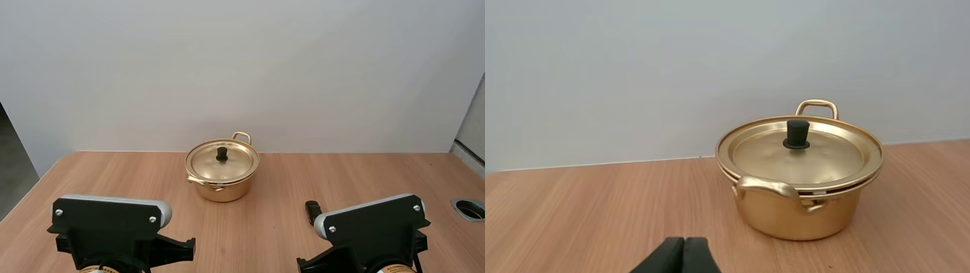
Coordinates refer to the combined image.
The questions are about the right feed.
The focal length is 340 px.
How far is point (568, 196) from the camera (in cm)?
43.5
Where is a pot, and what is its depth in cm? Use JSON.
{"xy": [799, 187], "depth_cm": 28.8}
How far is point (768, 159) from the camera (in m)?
0.340
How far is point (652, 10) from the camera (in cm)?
40.6
